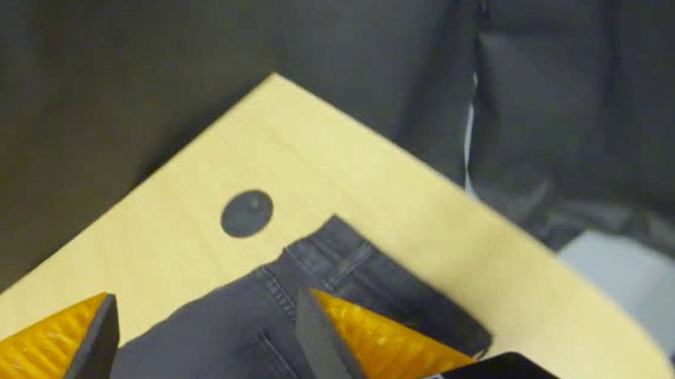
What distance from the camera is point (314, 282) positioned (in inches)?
10.97

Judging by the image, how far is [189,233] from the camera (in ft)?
1.120

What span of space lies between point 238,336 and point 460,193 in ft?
0.676

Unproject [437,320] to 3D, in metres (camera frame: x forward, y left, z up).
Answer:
(0.245, -0.074, -0.100)

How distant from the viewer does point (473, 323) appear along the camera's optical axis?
0.779 feet

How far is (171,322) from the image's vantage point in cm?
29.1

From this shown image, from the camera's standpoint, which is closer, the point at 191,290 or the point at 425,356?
the point at 425,356

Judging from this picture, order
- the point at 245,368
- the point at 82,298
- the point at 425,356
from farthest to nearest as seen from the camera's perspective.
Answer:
the point at 82,298, the point at 245,368, the point at 425,356

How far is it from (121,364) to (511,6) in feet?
2.369

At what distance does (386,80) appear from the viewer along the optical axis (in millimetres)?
486

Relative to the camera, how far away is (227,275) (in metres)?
0.307

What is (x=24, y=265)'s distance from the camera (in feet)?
1.083

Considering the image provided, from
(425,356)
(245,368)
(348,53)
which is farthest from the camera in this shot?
(348,53)

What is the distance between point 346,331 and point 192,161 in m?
0.325

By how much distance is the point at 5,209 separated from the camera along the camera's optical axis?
0.269 meters

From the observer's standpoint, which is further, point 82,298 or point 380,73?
point 380,73

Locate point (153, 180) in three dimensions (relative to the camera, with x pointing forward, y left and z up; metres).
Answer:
(0.393, 0.203, 0.009)

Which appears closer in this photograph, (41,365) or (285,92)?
(41,365)

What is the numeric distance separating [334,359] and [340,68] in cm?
40.0

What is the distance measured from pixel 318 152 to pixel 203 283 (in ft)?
0.547

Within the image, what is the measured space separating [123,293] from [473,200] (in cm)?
32.4

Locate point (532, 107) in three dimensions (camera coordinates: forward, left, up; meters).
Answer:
(0.671, -0.394, 0.156)

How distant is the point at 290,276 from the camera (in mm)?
289
